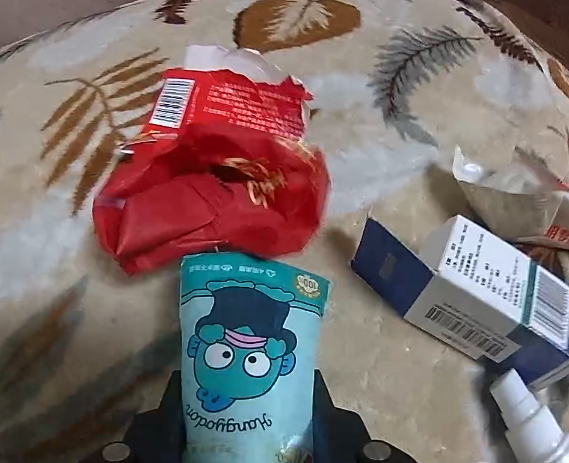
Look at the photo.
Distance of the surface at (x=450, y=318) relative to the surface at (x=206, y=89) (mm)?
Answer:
165 mm or so.
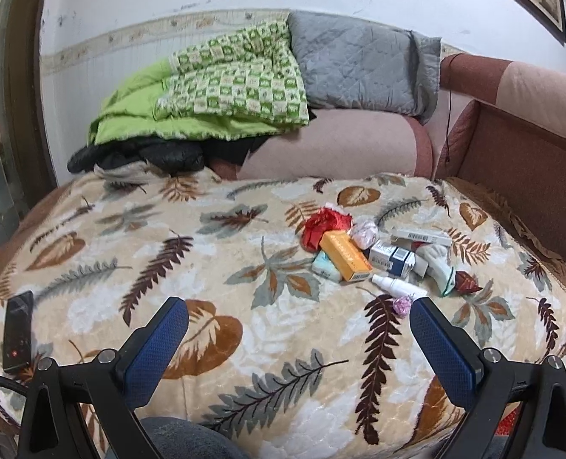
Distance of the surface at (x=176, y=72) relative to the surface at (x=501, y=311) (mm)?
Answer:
1109 mm or so.
